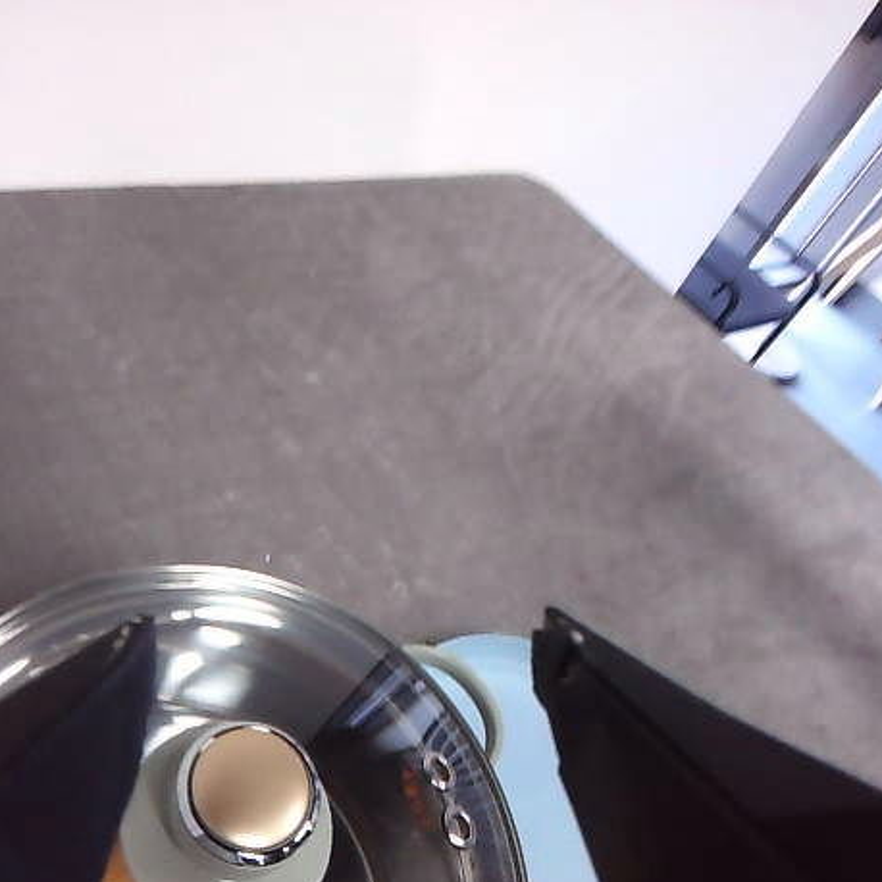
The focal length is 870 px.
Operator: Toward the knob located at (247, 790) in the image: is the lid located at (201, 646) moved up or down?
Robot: Down.
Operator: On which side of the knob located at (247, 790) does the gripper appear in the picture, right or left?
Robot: Right.
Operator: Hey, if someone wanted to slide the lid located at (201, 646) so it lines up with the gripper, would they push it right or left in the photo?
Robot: Right.
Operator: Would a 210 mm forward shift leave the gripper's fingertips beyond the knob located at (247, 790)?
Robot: Yep.
